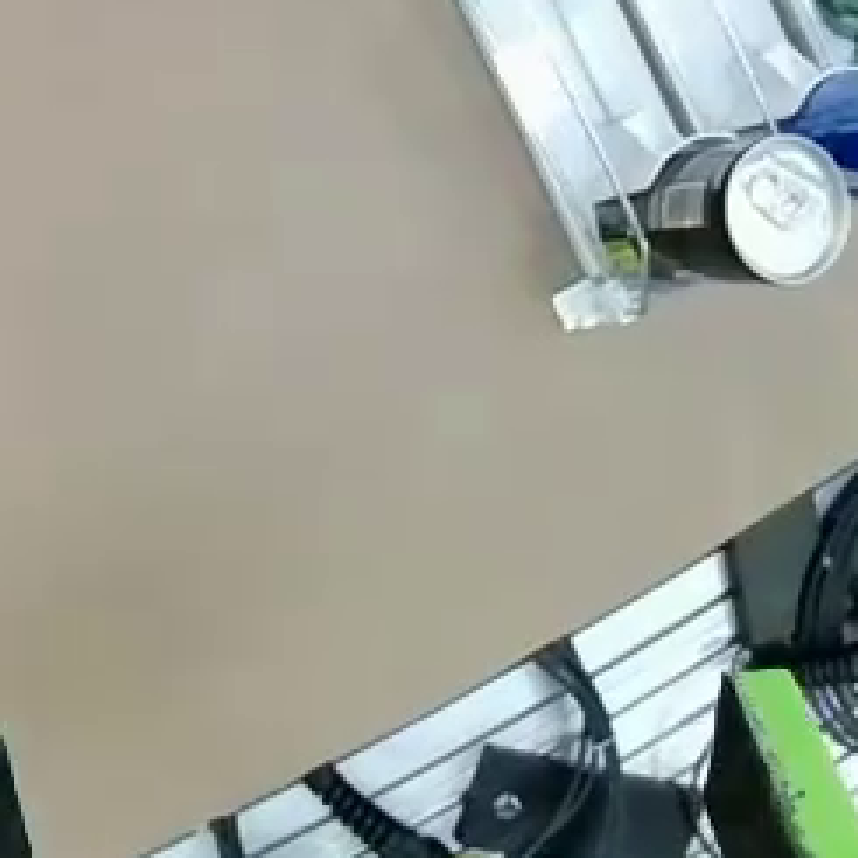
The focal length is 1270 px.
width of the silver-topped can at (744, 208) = 5 cm
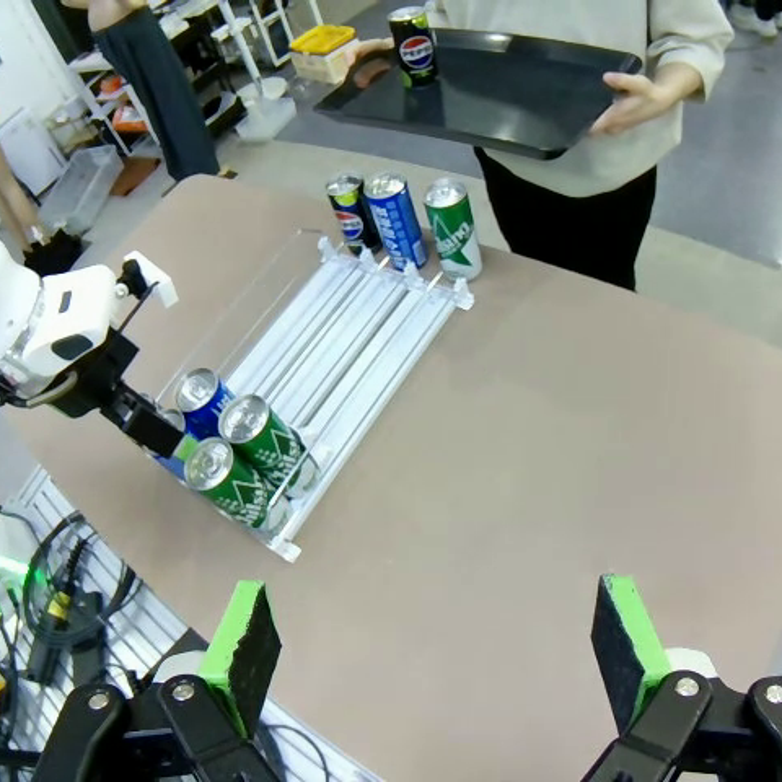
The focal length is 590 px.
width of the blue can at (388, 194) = 5 cm
